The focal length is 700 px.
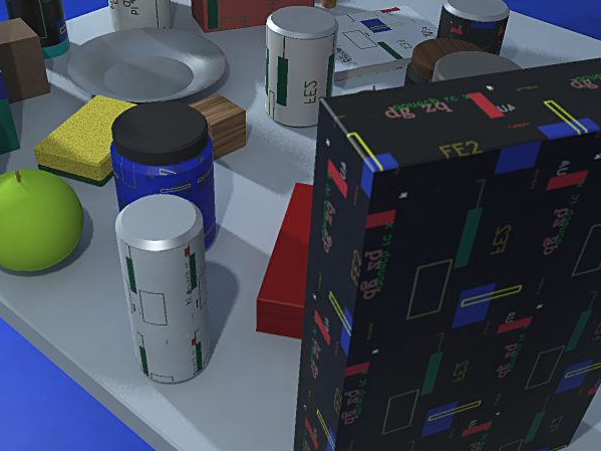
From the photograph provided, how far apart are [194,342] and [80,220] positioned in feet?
0.53

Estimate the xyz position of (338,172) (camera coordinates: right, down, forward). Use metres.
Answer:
(0.015, -0.021, 0.282)

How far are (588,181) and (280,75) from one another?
1.551 feet

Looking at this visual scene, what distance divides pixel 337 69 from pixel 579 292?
545 millimetres

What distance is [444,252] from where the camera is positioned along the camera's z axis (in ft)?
0.96

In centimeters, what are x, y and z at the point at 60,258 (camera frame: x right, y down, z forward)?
(-19.1, 2.6, 56.4)

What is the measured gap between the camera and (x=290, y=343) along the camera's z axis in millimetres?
535

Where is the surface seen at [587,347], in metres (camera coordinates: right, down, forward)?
(0.162, 0.068, 0.393)

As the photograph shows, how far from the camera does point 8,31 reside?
2.469 feet

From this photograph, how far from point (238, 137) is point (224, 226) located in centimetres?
12.4

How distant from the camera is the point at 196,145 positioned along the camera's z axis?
0.53 metres

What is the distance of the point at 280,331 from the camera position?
0.54m

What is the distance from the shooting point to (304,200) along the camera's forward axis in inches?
23.96

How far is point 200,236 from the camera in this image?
434 millimetres

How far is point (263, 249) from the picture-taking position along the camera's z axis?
61.3 cm

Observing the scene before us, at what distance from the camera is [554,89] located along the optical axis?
11.83 inches
